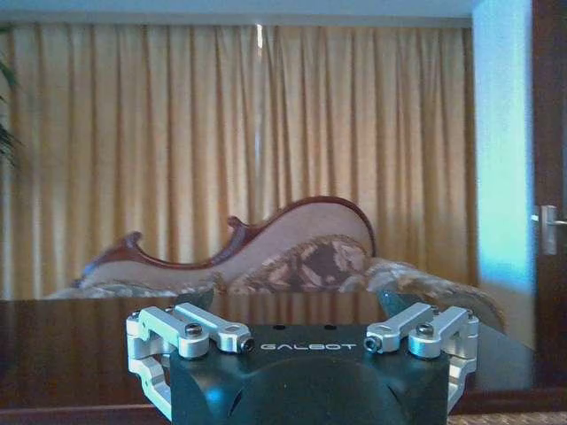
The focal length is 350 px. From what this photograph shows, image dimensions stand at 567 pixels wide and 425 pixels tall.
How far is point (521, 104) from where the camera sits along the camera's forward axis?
1786mm

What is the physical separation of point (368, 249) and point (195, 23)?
1958 mm

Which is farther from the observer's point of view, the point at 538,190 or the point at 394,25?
the point at 394,25

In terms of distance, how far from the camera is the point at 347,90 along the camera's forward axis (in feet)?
8.39

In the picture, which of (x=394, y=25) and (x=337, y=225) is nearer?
(x=337, y=225)

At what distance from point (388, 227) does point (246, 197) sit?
1069 millimetres

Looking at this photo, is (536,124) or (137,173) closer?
(536,124)

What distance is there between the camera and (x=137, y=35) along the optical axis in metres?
2.45

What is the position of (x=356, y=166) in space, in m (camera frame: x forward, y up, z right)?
(2.563, 0.363, 0.567)

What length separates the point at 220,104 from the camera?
2.48 meters

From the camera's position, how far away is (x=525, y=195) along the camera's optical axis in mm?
1757

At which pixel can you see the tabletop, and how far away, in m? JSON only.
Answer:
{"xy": [80, 353], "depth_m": 0.482}

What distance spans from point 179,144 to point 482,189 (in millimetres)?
2015

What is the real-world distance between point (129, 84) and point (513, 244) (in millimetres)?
2633

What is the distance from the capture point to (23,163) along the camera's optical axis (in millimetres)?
2399

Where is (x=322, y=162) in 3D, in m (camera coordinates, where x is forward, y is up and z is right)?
(2.550, 0.387, 0.309)

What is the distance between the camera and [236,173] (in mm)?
2458

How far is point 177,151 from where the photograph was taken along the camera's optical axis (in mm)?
2454
